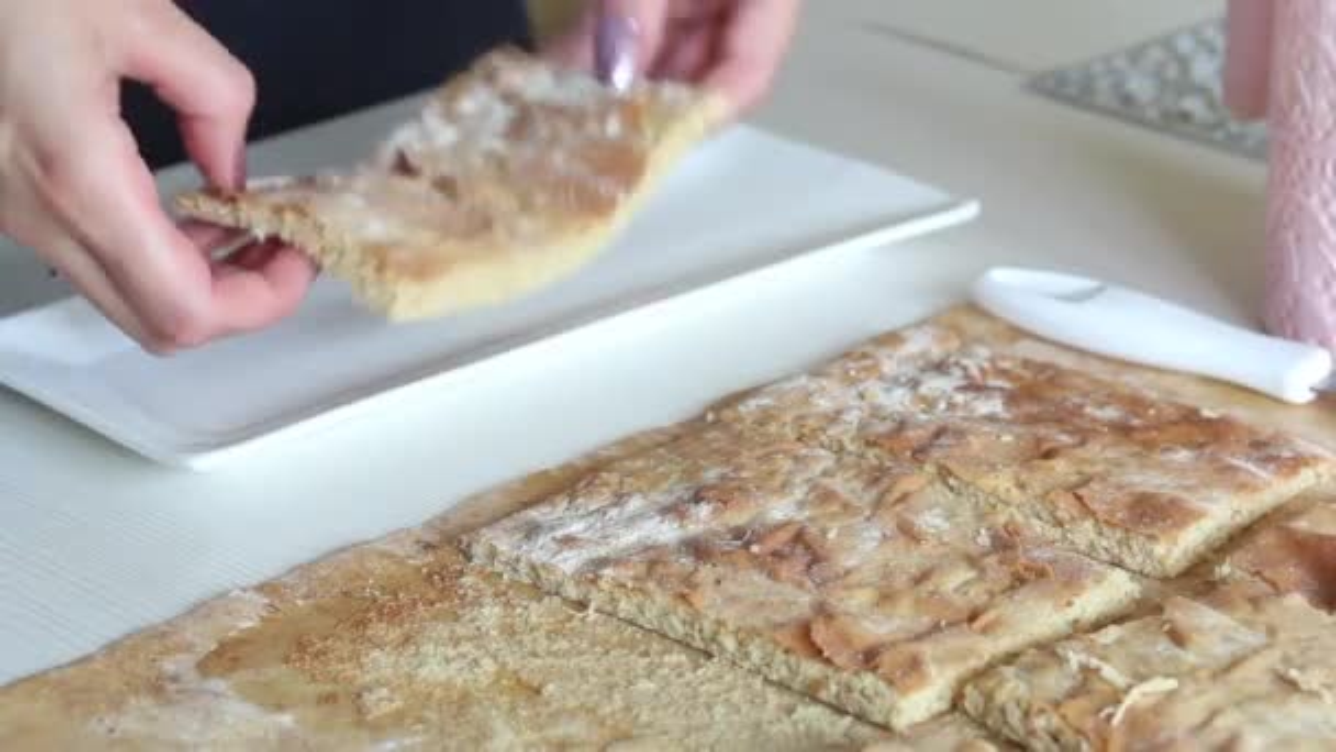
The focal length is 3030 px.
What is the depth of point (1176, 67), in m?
1.059
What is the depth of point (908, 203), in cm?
92.5
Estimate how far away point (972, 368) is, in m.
0.814
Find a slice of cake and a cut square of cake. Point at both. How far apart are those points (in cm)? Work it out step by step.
Slice of cake: at (482, 185), depth ≈ 79.8 cm
Cut square of cake: at (805, 566), depth ≈ 71.7 cm
Difference in the image plane ≈ 12.5 cm
Depth difference = 79.8 - 71.7 = 8.1 cm
Distance = sqrt(difference in the image plane^2 + depth difference^2) = sqrt(12.5^2 + 8.1^2) = 14.9 cm
